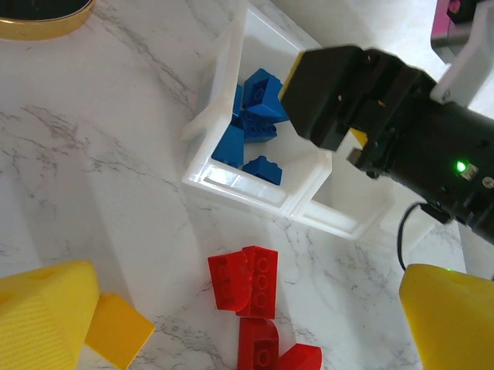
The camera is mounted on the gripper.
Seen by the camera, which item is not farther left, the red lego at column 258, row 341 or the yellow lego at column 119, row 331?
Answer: the red lego
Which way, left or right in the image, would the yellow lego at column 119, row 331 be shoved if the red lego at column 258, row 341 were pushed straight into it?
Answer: left
